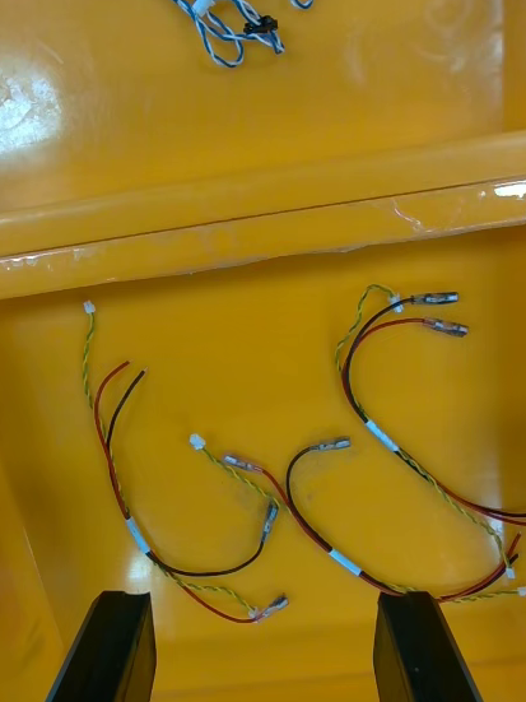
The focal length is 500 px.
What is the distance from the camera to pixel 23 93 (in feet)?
0.756

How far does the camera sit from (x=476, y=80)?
0.225 meters

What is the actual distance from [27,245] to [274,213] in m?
0.092

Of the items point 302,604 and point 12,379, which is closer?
point 12,379

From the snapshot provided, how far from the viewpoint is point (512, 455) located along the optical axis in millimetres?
271

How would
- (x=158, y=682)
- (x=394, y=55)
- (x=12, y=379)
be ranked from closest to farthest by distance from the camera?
(x=394, y=55), (x=12, y=379), (x=158, y=682)

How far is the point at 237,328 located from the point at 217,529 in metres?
0.118

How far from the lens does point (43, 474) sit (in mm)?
280

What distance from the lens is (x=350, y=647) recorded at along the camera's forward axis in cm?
30.6

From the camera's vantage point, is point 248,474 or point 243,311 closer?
point 243,311

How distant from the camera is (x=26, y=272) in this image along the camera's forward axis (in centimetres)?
18.8

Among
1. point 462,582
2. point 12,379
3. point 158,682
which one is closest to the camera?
point 12,379

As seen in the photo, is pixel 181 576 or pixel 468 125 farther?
pixel 181 576

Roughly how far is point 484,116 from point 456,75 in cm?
2.2

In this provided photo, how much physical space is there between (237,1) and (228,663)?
14.14 inches

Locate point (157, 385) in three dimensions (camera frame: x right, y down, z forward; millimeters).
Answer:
(-56, 18, 265)

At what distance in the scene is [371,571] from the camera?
0.956 feet

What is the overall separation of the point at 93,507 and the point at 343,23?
27.5 centimetres

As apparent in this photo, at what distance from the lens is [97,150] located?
23.6cm

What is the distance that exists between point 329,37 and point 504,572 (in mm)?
299

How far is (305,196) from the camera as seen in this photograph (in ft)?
0.586

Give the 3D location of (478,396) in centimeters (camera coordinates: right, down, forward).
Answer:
(11.3, 2.4, 26.3)

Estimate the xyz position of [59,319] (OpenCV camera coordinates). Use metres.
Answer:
(-0.104, -0.016, 0.257)
